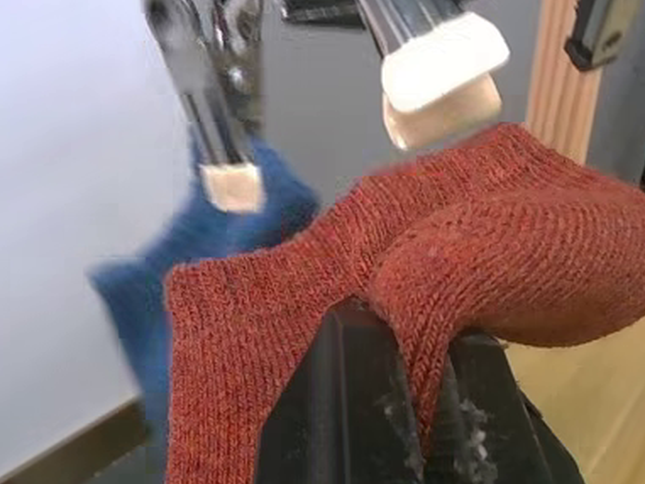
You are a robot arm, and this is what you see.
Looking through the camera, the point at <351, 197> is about 12.0 centimeters away.
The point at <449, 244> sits 8.8 centimeters from the camera.
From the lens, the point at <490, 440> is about 6.6 centimeters away.
